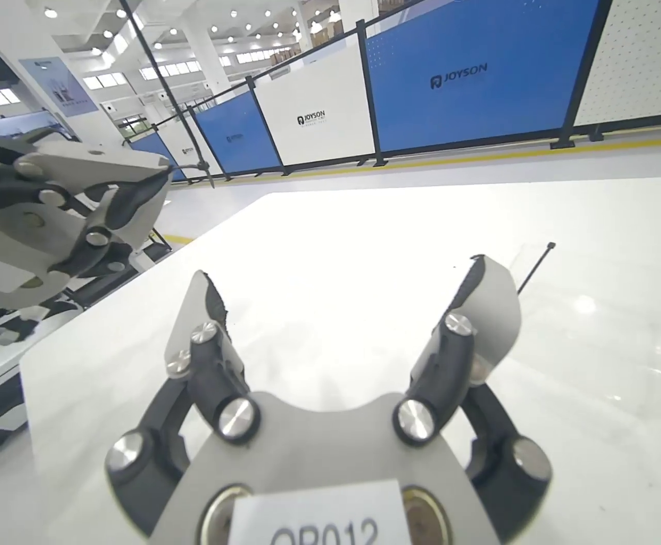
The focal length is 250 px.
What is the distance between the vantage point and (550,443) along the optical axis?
0.139 m

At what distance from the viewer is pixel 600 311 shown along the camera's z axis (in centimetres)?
18.9

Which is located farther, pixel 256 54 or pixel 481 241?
pixel 256 54

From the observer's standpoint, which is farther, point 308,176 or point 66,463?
point 308,176

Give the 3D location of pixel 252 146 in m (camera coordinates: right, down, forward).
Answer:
(-1.032, -1.460, 2.974)

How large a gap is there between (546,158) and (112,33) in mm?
7765

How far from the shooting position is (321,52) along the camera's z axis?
2019 millimetres

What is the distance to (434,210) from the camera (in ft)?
1.213

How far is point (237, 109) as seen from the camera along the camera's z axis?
272.6 cm

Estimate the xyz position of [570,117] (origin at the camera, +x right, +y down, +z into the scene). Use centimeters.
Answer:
(157.7, -94.9, 154.7)

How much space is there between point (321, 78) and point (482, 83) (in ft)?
4.362

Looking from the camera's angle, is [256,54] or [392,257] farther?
[256,54]

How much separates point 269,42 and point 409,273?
6.717 meters

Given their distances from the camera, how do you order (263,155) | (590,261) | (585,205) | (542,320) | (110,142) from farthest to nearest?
(110,142), (263,155), (585,205), (590,261), (542,320)

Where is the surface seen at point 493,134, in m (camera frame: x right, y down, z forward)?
(1.267, -0.991, 1.834)

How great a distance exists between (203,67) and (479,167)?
230.34 inches

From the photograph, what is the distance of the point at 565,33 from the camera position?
1363 mm

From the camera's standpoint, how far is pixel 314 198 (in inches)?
21.60

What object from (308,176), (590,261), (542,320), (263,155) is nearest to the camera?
(542,320)

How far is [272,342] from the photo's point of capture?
25.3 centimetres

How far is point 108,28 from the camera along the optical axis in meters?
4.572

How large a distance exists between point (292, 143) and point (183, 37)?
15.321ft

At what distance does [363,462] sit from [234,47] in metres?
6.634
